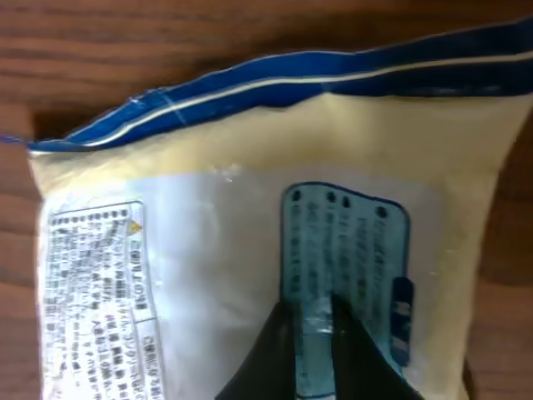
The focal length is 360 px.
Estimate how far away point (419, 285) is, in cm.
10.2
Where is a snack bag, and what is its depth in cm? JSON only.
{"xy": [225, 145], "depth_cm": 10.1}
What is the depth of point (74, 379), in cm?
10.8
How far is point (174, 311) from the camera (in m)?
0.105
